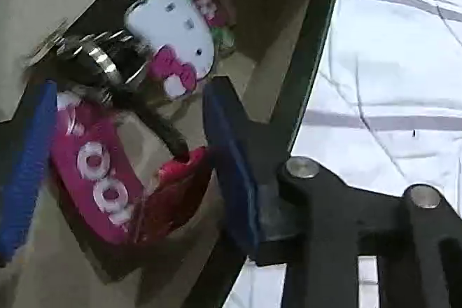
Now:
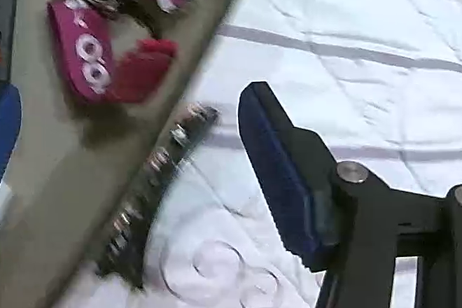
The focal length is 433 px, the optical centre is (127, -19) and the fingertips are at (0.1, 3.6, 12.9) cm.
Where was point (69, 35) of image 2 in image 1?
[65, 148]
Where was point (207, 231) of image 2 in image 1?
out of view
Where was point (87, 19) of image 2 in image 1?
[84, 122]
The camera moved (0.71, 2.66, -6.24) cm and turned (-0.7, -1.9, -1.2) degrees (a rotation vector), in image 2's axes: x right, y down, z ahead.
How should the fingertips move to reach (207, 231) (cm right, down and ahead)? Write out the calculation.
In image 1: out of view, so can't triangulate
Estimated depth ~ 17.1 cm
Right of the camera ~ 3.7 cm
Down from the camera ~ 11.4 cm
From the fingertips = (right, down, depth) - fingertips = (3.7, 11.4, 17.1) - (0.1, 3.6, 12.9) = (3.6, 7.8, 4.2) cm
Between the fingers? no
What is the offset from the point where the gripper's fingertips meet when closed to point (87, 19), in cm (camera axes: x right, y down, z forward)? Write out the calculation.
In image 1: (84, 122)
Lens distortion: small
Without the rotation = (84, 122) rotated by (0.7, 1.9, 1.2) degrees = (96, 115)
Shift in y = 115 - 19 = 96 px
Pixels from centre = 115 - (-19) = 134 px
Depth = (focal length * move down - pixels from centre * move ahead) / shift = (433 * 2.66 - 134 * (-6.24)) / 96 = (1151.78 - (-836.16)) / 96 = 1987.94 / 96 = 20.7 cm
Right of the camera = (x - centre x) * depth / focal length = (87 - 127) * 20.7 / 433 = -1.9 cm
Down from the camera = (y - centre y) * depth / focal length = (19 - (-19)) * 20.7 / 433 = 1.8 cm
From the fingertips = (right, down, depth) - fingertips = (-1.9, 1.8, 20.7) - (0.1, 3.6, 12.9) = (-2.0, -1.8, 7.8) cm
Between the fingers? no
